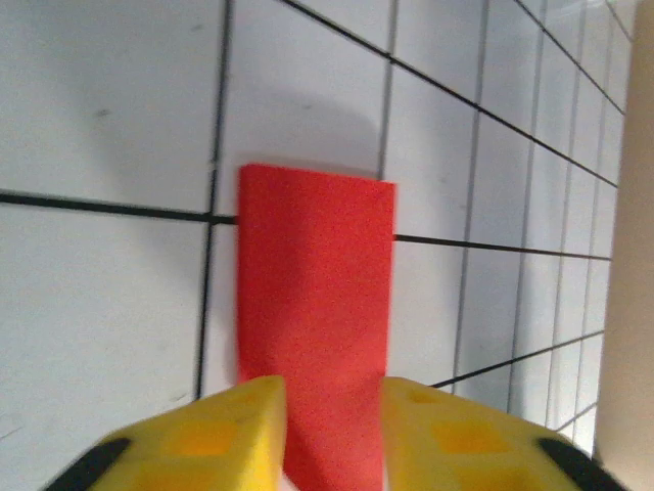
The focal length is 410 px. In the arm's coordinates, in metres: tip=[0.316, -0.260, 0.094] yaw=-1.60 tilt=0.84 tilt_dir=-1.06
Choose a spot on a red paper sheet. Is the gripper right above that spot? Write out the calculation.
Red paper sheet: pixel (314, 229)
Going straight down, the gripper lands at: (177, 325)
Error right in the image ~ 0.067 m
Error up in the image ~ 0.036 m
Image right, in the arm's axes = (cos(yaw), sin(yaw)) = (cos(-1.60), sin(-1.60)) = (-0.029, -1.000)
Image up, in the arm's axes = (-sin(yaw), cos(yaw)) = (1.000, -0.029)
Move = error right * image right + error up * image up = 0.067 * (-0.029, -1.000) + 0.036 * (1.000, -0.029) = (0.034, -0.068) m
Goal = tip + move = (0.316, -0.260) + (0.034, -0.068) = (0.350, -0.328) m
Length of the move = sqrt(0.034**2 + (-0.068)**2) = 0.076 m
Lined up (within 0.02 m)? 0.076 >= 0.02, so no
